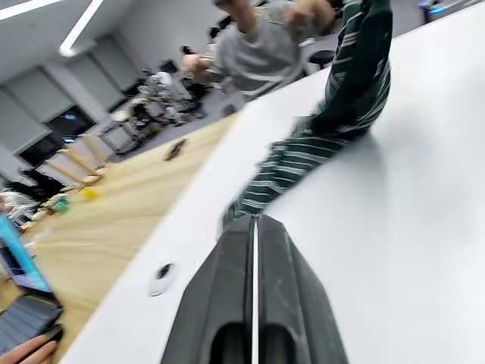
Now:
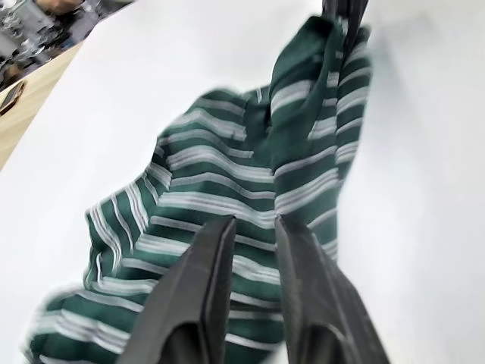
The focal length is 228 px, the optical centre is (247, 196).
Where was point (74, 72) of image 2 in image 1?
[234, 135]
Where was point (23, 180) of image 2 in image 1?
[199, 210]
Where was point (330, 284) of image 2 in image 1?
on the gripper
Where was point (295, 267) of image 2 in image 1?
on the gripper
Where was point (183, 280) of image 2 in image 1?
on the gripper
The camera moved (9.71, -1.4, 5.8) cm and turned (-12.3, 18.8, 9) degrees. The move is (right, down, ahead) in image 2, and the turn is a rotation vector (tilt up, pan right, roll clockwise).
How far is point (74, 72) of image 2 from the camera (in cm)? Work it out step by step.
Same point in image 1: (234, 135)
Lens distortion: small
Without the rotation = (234, 135) rotated by (12.3, -18.8, -9) degrees = (134, 80)
Parallax in x = 134 - 74 = 60 px
Pixels from centre = 134 - 247 = -113 px
Depth = (focal length * move right - pixels from centre * move ahead) / parallax = (228 * 9.71 - (-113) * 5.8) / 60 = (2213.88 - (-655.4)) / 60 = 2869.28 / 60 = 47.8 cm
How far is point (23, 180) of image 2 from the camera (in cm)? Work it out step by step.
Same point in image 1: (199, 210)
Lens distortion: small
Without the rotation = (199, 210) rotated by (12.3, -18.8, -9) degrees = (110, 174)
Parallax in x = 110 - 23 = 87 px
Pixels from centre = 110 - 247 = -137 px
Depth = (focal length * move right - pixels from centre * move ahead) / parallax = (228 * 9.71 - (-137) * 5.8) / 87 = (2213.88 - (-794.6)) / 87 = 3008.48 / 87 = 34.6 cm
